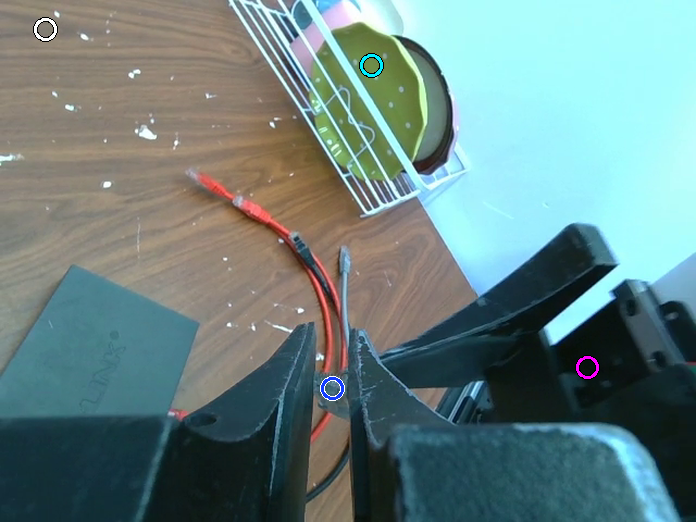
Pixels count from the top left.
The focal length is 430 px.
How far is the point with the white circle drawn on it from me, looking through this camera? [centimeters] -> 37.9
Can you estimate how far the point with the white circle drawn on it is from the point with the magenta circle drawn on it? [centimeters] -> 49.9
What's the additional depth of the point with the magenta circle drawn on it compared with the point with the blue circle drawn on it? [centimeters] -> 2.5
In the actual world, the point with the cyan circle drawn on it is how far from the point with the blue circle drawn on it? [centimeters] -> 46.5
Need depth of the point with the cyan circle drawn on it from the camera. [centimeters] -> 51.6
